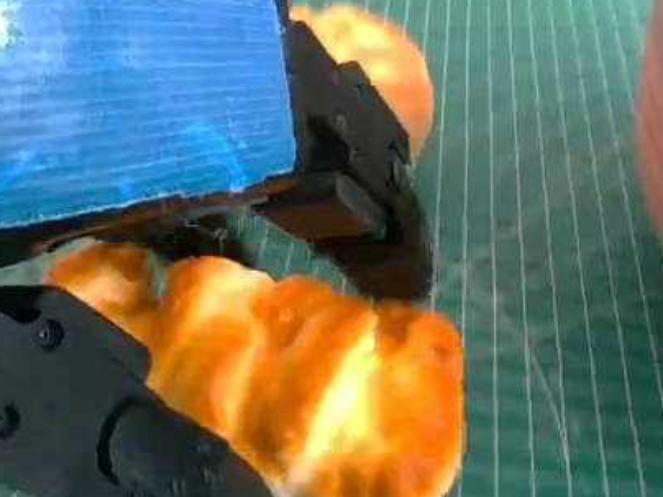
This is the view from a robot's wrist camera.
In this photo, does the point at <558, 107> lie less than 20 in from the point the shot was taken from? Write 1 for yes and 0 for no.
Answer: 1
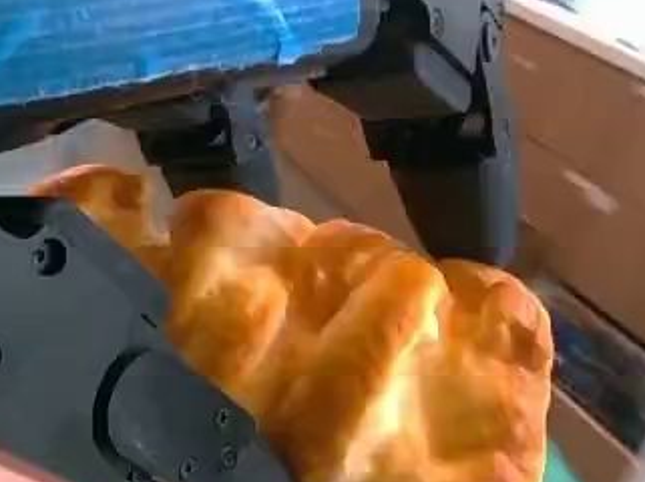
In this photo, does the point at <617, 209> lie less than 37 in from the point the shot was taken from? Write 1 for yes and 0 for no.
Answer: 0
